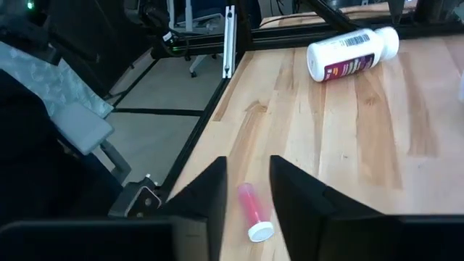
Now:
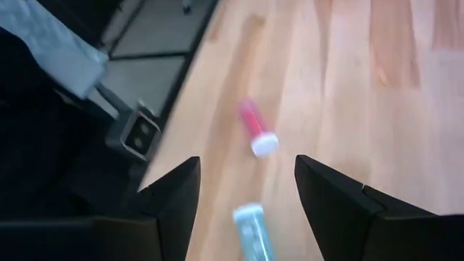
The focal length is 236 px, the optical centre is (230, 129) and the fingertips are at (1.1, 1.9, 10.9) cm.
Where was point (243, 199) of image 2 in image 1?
out of view
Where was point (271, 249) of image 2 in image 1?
out of view
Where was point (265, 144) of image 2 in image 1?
[261, 232]
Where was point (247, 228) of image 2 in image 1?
out of view
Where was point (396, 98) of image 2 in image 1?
[380, 194]
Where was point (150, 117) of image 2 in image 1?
[153, 188]
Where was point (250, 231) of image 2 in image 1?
out of view
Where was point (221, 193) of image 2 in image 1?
out of view
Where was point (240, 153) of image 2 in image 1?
[236, 238]
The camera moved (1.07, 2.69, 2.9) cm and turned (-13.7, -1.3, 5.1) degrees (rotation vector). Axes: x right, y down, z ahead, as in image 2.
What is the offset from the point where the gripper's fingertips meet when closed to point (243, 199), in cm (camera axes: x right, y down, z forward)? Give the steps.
Match in image 1: out of view, so can't triangulate
Estimated depth: about 24.6 cm
Right of the camera = (x - centre x) * depth / focal length = (243 - 230) * 24.6 / 236 = 1.4 cm
Down from the camera = (y - centre y) * depth / focal length = (199 - 129) * 24.6 / 236 = 7.3 cm
From the fingertips = (right, down, depth) - fingertips = (1.4, 7.3, 24.6) - (1.1, 1.9, 10.9) = (0.3, 5.4, 13.7) cm
Between the fingers? no
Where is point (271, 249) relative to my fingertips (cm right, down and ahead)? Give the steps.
Match in image 1: out of view, so can't triangulate
Estimated depth: about 20.8 cm
Right of the camera: about 3.7 cm
Down from the camera: about 10.7 cm
From the fingertips = (right, down, depth) - fingertips = (3.7, 10.7, 20.8) - (1.1, 1.9, 10.9) = (2.6, 8.8, 9.9) cm
Between the fingers? no
